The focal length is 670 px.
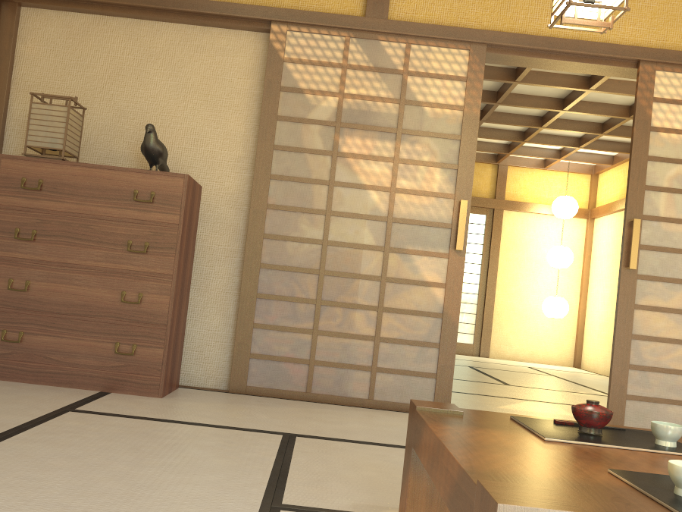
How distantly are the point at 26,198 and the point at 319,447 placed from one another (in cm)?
208

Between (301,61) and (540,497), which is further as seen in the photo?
(301,61)

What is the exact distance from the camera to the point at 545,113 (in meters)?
7.92

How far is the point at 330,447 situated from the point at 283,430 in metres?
0.32

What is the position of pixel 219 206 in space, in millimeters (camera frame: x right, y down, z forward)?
(-753, -304, 4148)

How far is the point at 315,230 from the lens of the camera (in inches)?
160

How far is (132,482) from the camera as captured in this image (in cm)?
200

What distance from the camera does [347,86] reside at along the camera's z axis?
4.11m

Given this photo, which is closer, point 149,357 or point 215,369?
point 149,357

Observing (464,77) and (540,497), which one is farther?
(464,77)

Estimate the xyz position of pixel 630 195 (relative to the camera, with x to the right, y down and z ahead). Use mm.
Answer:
(1740, -364, 4096)

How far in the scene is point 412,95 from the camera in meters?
4.12

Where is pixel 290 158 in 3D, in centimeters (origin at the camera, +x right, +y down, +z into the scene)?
(-31, -59, 408)

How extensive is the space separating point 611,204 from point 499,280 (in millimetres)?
1872

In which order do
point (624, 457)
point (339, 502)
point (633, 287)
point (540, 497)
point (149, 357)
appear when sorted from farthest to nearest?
point (633, 287), point (149, 357), point (339, 502), point (624, 457), point (540, 497)

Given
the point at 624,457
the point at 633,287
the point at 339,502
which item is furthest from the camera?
the point at 633,287

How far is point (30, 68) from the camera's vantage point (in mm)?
4177

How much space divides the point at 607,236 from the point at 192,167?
7.16 meters

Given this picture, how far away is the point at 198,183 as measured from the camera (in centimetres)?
384

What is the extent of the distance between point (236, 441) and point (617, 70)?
3.26 metres

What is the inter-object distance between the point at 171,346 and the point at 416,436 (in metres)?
2.14

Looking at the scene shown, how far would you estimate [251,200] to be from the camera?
404 cm

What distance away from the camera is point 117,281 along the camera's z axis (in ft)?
11.6
